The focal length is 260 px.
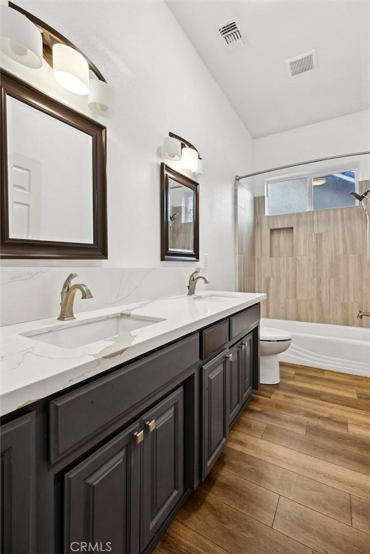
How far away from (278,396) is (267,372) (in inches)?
9.2

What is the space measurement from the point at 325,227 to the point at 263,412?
93.8 inches

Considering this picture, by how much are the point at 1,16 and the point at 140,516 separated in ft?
5.48

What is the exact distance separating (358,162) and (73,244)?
3374mm

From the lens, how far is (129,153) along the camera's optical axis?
4.93 feet

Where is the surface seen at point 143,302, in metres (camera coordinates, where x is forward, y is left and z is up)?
(1.49, 0.24, -0.15)

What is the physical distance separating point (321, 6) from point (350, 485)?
302cm

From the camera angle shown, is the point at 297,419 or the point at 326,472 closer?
the point at 326,472

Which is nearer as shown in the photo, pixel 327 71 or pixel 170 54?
pixel 170 54

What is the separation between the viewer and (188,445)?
1098 millimetres

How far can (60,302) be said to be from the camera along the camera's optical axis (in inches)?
42.7

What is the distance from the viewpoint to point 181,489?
41.9 inches

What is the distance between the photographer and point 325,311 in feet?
10.5

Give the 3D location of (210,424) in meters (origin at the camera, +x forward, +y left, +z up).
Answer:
(1.22, -0.12, -0.69)

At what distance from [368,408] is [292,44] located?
2.97 m

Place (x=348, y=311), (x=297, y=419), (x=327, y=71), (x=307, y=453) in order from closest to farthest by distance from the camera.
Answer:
(x=307, y=453) < (x=297, y=419) < (x=327, y=71) < (x=348, y=311)

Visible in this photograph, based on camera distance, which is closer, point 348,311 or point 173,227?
point 173,227

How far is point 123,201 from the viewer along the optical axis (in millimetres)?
1462

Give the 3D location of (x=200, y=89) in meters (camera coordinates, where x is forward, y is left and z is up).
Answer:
(2.29, -0.14, 1.65)

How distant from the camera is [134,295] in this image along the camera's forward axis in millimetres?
1478

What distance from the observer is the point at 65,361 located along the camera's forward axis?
23.0 inches

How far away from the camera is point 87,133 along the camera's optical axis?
1.23 meters

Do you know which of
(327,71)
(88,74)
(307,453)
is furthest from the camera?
(327,71)
